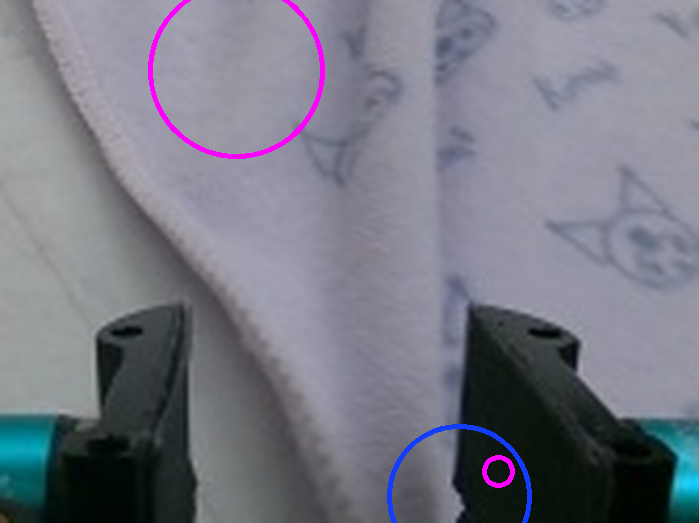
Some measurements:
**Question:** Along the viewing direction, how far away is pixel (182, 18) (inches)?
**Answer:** 7.0 inches

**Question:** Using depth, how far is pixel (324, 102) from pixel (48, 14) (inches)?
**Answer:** 2.2 inches

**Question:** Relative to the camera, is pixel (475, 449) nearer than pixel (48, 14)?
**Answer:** Yes

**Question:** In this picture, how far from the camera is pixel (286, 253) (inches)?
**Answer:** 5.3 inches

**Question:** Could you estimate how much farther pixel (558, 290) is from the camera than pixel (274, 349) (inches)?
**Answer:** 1.6 inches

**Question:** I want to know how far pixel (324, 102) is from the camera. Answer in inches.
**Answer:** 6.6 inches

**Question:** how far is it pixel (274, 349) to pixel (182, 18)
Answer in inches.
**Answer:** 3.4 inches

